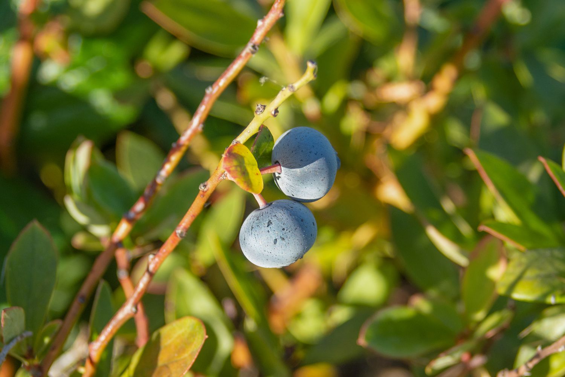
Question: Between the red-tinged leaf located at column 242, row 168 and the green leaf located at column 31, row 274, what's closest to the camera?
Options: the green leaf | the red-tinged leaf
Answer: the red-tinged leaf

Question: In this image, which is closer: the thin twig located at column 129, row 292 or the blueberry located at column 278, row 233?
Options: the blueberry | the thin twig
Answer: the blueberry

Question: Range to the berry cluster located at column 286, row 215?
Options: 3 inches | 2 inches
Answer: 3 inches

